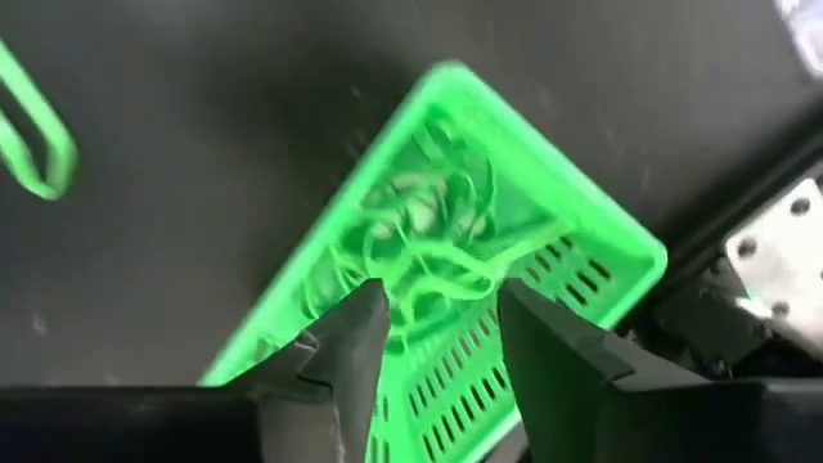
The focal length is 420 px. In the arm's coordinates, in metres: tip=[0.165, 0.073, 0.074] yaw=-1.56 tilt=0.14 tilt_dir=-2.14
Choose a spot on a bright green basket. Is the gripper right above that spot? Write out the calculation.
Bright green basket: pixel (540, 220)
Spot straight below the gripper: (414, 201)
Offset right in the image ~ 0.058 m
Offset up in the image ~ -0.014 m
Image right, in the arm's axes = (cos(yaw), sin(yaw)) = (cos(-1.56), sin(-1.56)) = (0.011, -1.000)
Image up, in the arm's axes = (-sin(yaw), cos(yaw)) = (1.000, 0.011)
Move = offset right * image right + offset up * image up = 0.058 * (0.011, -1.000) + (-0.014) * (1.000, 0.011) = (-0.013, -0.058) m
Goal = tip + move = (0.165, 0.073) + (-0.013, -0.058) = (0.152, 0.015) m
Length of the move = sqrt((-0.013)**2 + (-0.058)**2) = 0.059 m
Lined up (within 0.02 m)? 0.059 >= 0.02, so no
